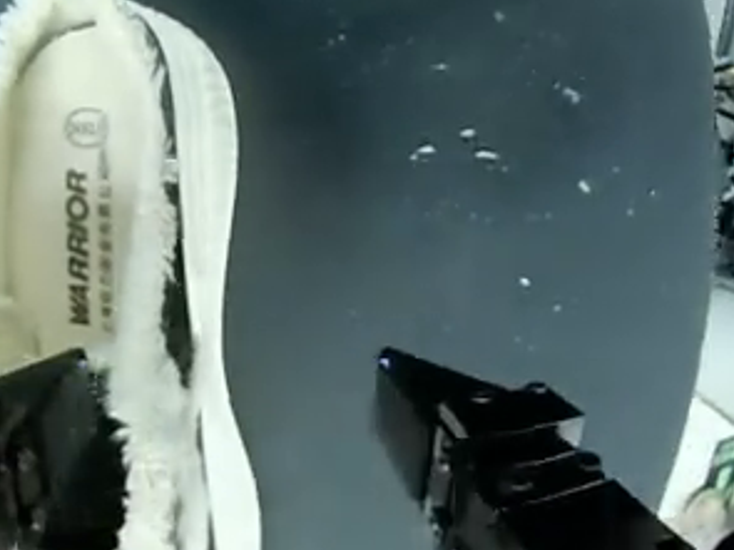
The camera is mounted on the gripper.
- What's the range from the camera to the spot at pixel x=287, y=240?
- Looks like 6.7 in.
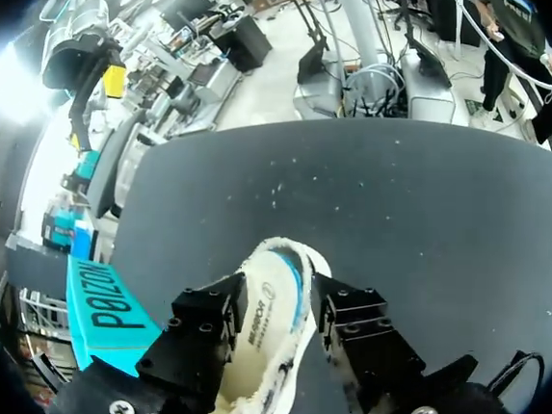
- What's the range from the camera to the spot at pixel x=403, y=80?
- Looks like 25.4 in.
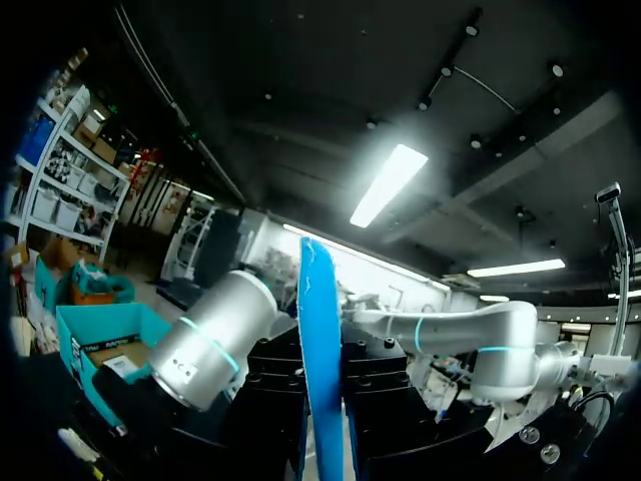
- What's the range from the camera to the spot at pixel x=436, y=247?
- Looks like 145.1 in.
